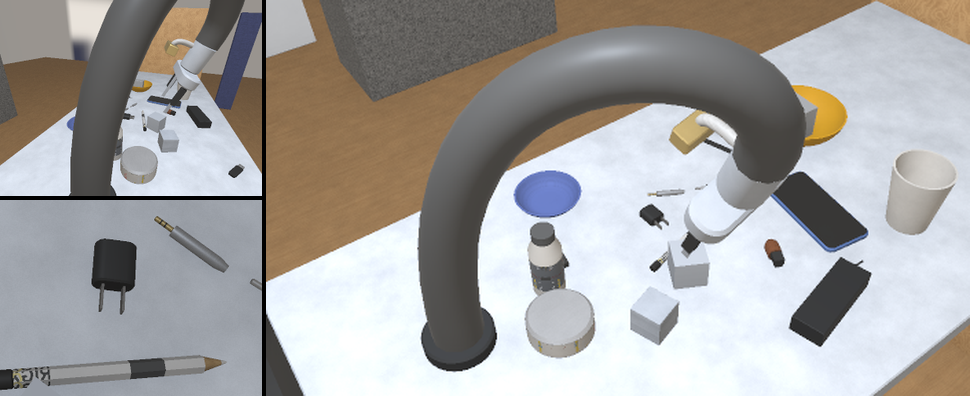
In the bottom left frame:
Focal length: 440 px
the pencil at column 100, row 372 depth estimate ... 24.1 centimetres
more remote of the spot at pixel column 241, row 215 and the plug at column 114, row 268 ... the spot at pixel column 241, row 215
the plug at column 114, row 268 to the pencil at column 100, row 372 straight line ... 6.1 centimetres
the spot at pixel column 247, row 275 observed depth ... 29.6 centimetres
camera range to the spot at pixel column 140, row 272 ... 28.0 centimetres
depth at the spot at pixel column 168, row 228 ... 29.0 centimetres
